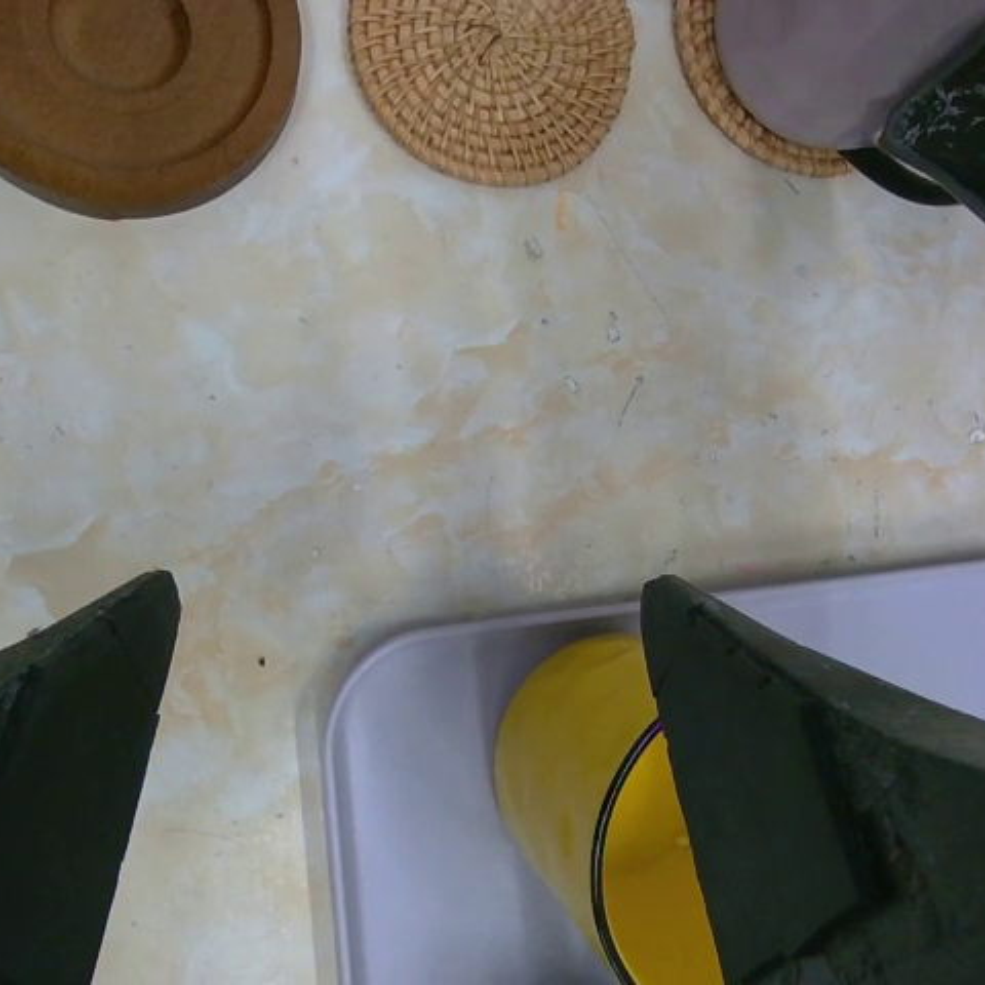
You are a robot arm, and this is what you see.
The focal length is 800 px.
Compared with the jaws, the brown wooden coaster seen at (107,83) is off to the left.
The horizontal offset in the image from the tool tip to the woven coaster seen at (733,113) is 11 cm to the right.
Ignoring sideways offset, the brown wooden coaster seen at (107,83) is ahead of the fingertips along the gripper's pointing direction by 16 cm.
